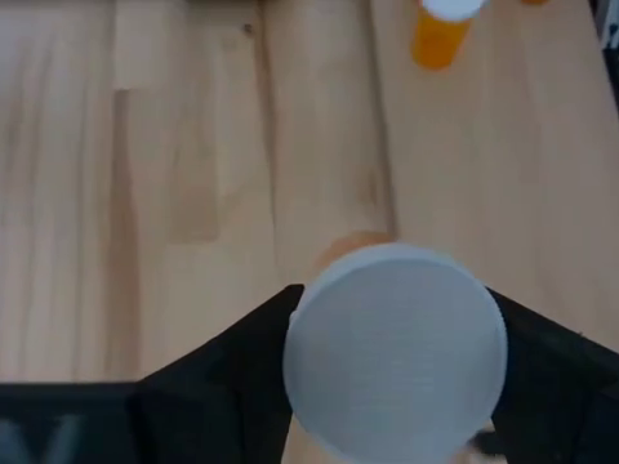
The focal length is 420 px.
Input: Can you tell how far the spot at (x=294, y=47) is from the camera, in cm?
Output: 41.2 cm
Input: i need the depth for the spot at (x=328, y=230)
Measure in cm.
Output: 36.2 cm
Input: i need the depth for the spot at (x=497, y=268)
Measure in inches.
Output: 11.9 in
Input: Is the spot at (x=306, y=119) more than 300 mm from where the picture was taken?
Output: yes
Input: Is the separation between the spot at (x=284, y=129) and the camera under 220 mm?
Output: no
